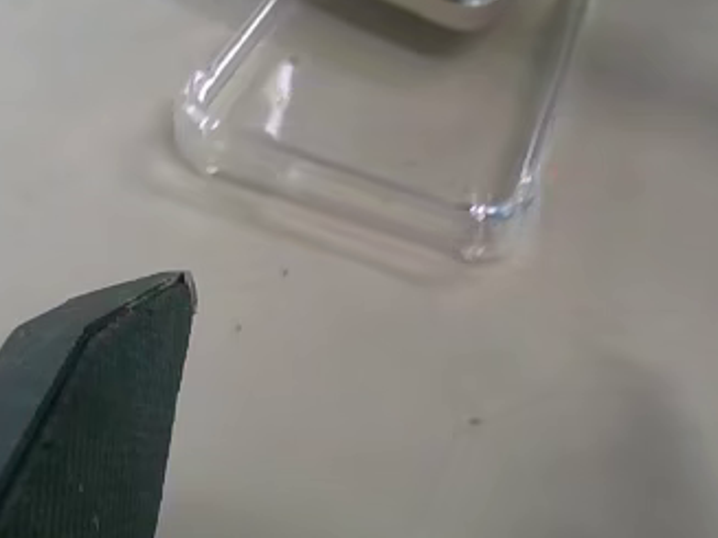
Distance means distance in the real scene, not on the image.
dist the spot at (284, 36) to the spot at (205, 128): 0.031 metres
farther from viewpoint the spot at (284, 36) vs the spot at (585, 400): The spot at (284, 36)
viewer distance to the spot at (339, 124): 0.153 metres
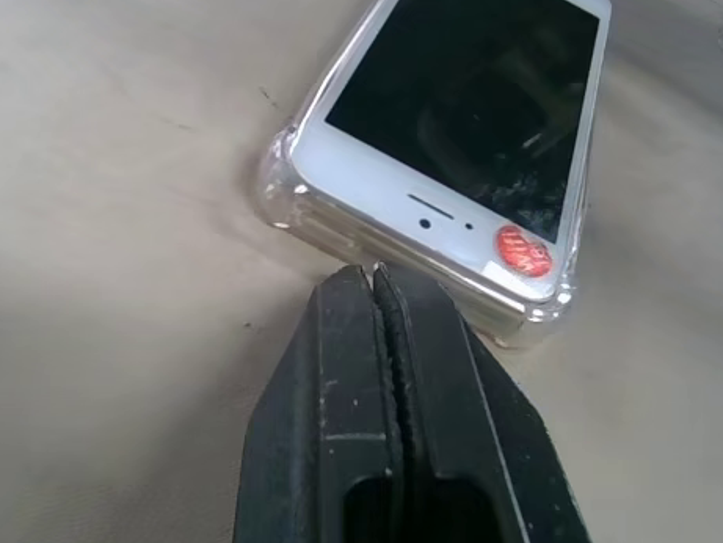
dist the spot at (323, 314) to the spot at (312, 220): 0.022 metres
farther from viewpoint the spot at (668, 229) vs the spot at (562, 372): The spot at (668, 229)
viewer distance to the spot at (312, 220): 0.107 metres
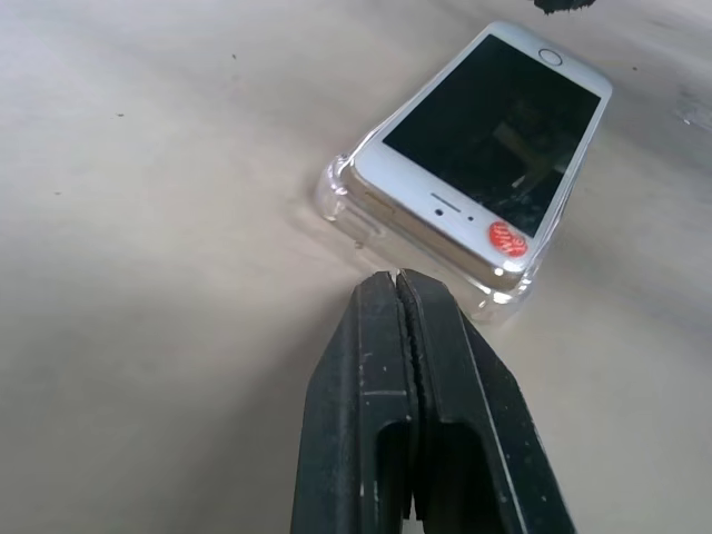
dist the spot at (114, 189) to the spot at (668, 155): 0.209 metres
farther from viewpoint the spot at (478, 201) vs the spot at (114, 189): The spot at (478, 201)
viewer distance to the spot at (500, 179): 0.129 metres
